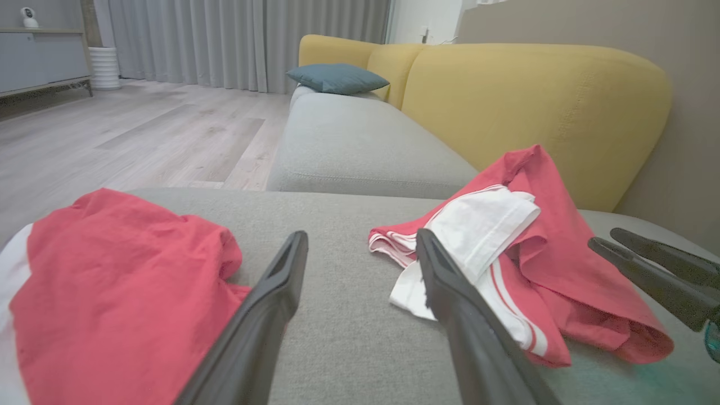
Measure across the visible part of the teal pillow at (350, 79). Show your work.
True size ≈ 57.3 cm
Edges: (292, 79), (384, 79)
Apparent size = 384 − 292 = 92 px
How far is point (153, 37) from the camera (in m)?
2.92
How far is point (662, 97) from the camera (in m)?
0.57
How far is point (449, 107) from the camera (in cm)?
103.8
